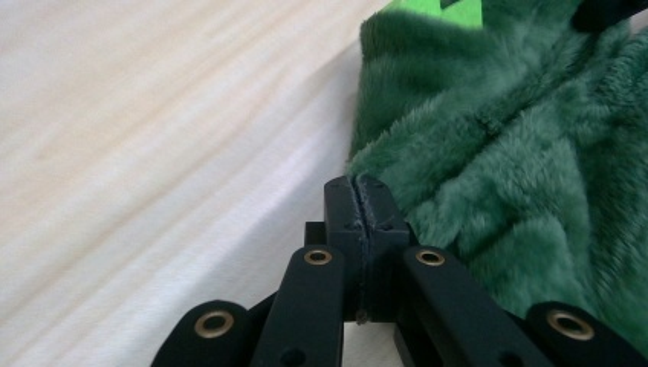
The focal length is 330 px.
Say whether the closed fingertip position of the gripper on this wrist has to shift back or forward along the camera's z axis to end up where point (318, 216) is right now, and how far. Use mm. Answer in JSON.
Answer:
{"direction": "forward", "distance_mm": 29}

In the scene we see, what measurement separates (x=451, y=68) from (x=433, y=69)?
1.6 cm

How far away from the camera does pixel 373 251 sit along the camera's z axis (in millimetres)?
80

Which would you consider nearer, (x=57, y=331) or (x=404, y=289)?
(x=404, y=289)

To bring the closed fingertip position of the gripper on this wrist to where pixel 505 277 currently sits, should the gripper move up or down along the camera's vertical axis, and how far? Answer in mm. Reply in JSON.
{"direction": "down", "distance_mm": 18}

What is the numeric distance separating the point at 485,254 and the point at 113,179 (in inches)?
5.73

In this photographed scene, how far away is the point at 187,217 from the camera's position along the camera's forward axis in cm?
13.7

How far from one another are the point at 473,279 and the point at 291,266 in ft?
0.118

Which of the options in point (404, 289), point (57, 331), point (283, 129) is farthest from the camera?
point (283, 129)

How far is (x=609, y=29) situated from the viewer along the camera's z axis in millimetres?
139

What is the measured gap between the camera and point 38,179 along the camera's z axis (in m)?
0.138

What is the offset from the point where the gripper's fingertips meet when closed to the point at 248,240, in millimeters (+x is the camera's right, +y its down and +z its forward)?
(-40, 16, 21)

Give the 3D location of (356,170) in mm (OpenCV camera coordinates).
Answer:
(11, -4, 111)

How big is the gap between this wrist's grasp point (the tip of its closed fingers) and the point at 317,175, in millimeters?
41

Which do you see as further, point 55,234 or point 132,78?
point 132,78

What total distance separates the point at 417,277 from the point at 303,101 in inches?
4.82

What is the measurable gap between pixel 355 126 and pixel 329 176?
0.026m

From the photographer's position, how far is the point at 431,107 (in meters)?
0.113

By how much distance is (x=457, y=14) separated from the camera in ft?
0.444

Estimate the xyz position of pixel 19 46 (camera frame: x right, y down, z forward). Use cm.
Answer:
(-15.6, -7.0, 16.9)

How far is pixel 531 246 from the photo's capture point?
3.52 inches

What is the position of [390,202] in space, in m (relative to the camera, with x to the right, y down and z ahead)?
(0.018, 0.005, 0.090)

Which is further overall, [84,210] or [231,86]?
[231,86]

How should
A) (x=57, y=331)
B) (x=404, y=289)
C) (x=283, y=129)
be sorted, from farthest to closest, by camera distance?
(x=283, y=129) > (x=57, y=331) > (x=404, y=289)

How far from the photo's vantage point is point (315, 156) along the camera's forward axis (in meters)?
0.155

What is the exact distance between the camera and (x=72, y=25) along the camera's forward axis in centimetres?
17.8

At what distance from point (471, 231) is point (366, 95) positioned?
66 millimetres
